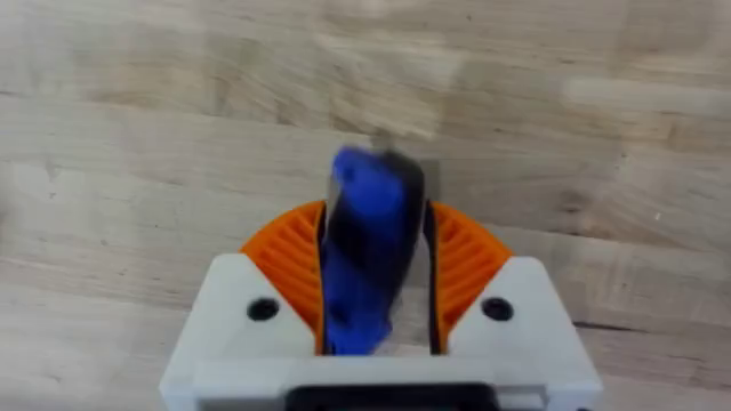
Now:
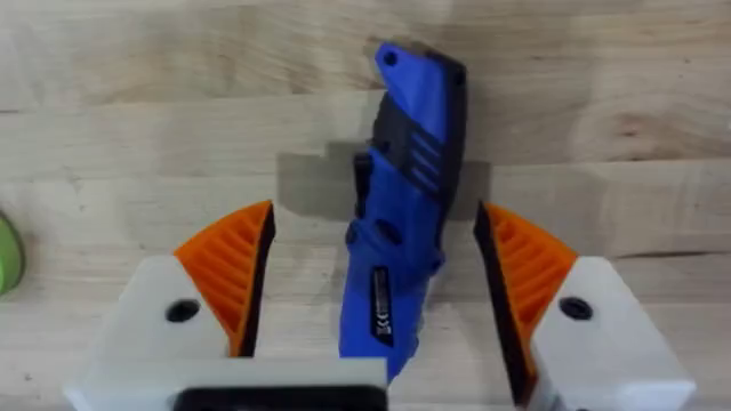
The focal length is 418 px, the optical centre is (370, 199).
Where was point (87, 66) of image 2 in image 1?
[89, 65]
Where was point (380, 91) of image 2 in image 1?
[357, 135]
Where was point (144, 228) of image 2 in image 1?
[110, 225]
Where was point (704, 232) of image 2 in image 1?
[627, 309]
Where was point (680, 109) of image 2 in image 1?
[616, 195]
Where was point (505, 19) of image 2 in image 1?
[475, 93]
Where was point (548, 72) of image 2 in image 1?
[507, 144]
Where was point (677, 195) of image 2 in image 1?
[608, 272]
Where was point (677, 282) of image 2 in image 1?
[601, 352]
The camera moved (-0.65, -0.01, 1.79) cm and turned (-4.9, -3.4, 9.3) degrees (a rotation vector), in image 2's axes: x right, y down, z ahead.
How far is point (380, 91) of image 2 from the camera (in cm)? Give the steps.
In image 1: (357, 135)
Lens distortion: small
Corrected for the turn = (357, 135) rotated by (4.9, 3.4, -9.3) degrees = (368, 99)
Shift in x = 368 - 380 = -12 px
Pixels from centre = 368 - 370 = -2 px
Depth = (focal length × move right - pixels from centre × move ahead) / shift = (418 × (-0.65) - (-2) × 1.79) / (-12) = (-271.7 - (-3.58)) / (-12) = -268.12 / (-12) = 22.3 cm
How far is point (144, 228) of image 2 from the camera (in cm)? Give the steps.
In image 1: (110, 225)
Lens distortion: small
Corrected for the turn = (110, 225) rotated by (4.9, 3.4, -9.3) degrees = (149, 227)
Shift in x = 149 - 144 = 5 px, too small to triangulate
Estimated depth ≈ 27.6 cm
